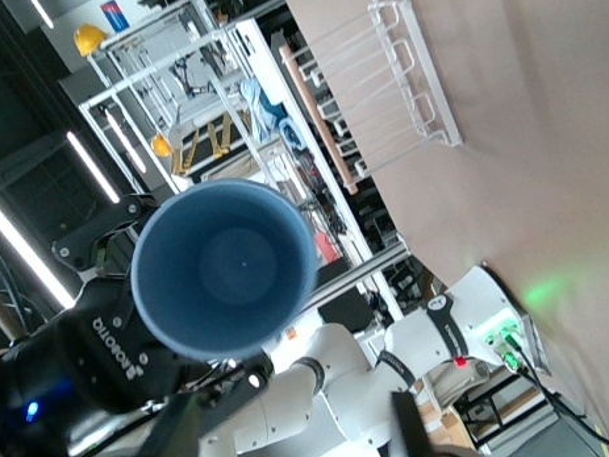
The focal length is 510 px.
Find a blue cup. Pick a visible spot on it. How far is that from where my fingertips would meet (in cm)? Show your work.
Where the fingertips would meet: pixel (292, 412), depth ~ 16.4 cm
Blue cup: pixel (224, 261), depth ~ 22.9 cm
Ahead = object depth - fingertip depth = 22.9 - 16.4 = 6.5 cm
Right of the fingertips ~ -3.5 cm
Down from the fingertips ~ -4.4 cm
Distance = sqrt(ahead**2 + right**2 + down**2) = sqrt(6.5**2 + (-3.5)**2 + (-4.4)**2) = 8.6 cm
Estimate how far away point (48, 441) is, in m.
0.27
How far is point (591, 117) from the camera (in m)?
0.48
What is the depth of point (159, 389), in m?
0.28
